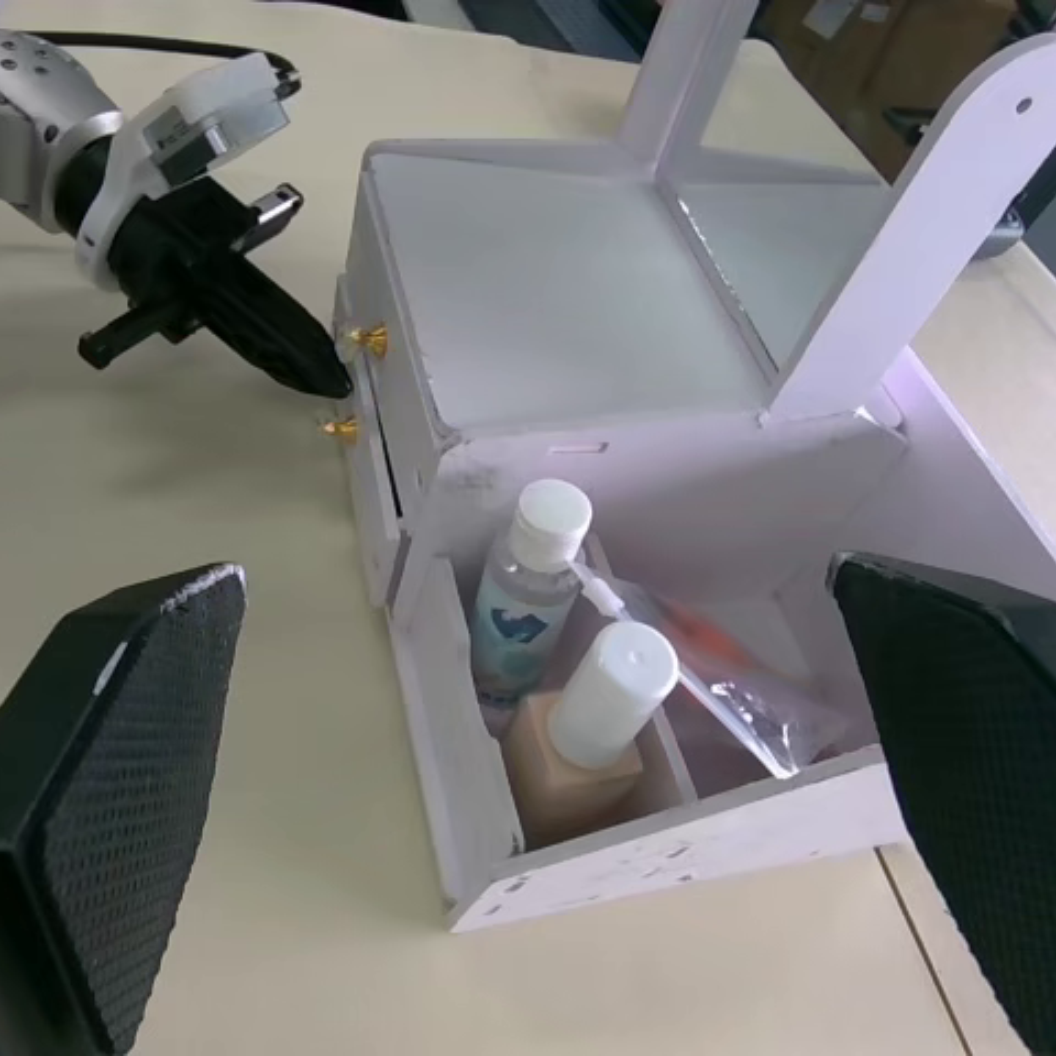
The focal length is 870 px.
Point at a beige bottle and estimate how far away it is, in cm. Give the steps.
Location: (568, 749)
Opposite edges: (520, 704), (641, 761)
Size in pixels = √((641 − 520)² + (761 − 704)²) = 134 px
Physical size ≈ 4.0 cm
Distance = focal length × physical size / size in pixels = 870 × 4.0 / 134 = 26.0 cm
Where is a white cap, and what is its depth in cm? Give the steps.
Location: (625, 672)
Opposite edges: (577, 668), (645, 721)
Size in pixels = √((645 − 577)² + (721 − 668)²) = 86 px
Physical size ≈ 2.3 cm
Distance = focal length × physical size / size in pixels = 870 × 2.3 / 86 = 23.3 cm
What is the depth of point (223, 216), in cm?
34.2
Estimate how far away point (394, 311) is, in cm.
30.5
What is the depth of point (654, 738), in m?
0.251
